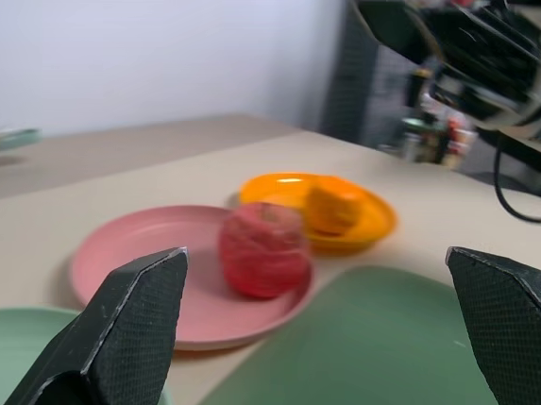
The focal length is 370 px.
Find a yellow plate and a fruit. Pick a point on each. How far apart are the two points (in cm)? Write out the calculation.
Yellow plate: at (287, 189), depth ≈ 51.5 cm
Fruit: at (263, 247), depth ≈ 27.9 cm
Gap in the image plane ≈ 7.1 cm
Depth gap = 51.5 − 27.9 = 23.6 cm
Total distance = √(gap in the image plane² + depth gap²) = √(7.1² + 23.6²) = 24.6 cm
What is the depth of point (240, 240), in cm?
28.3
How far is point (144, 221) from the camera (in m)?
0.35
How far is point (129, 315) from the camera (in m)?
0.07
